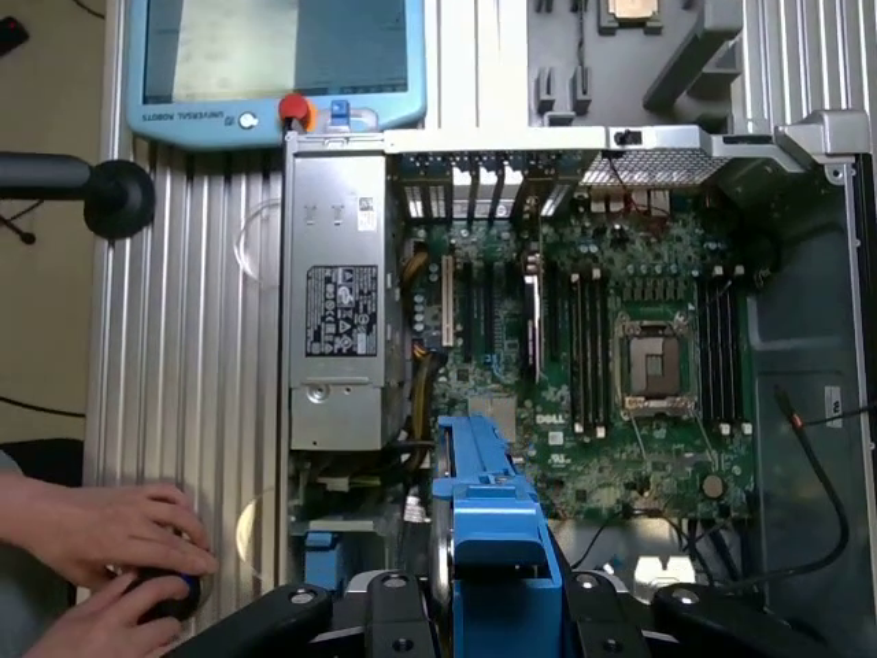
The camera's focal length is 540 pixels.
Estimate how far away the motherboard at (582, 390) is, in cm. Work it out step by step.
Actual size: about 30.0 cm
Edges: (577, 205), (587, 517)
Size in pixels = sqrt((587 - 577)^2 + (517 - 205)^2) = 312 px
Depth = focal length * actual size / size in pixels = 540 * 30.0 / 312 = 51.9 cm
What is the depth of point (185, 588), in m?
0.493
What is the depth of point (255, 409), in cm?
54.9
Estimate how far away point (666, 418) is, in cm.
51.4
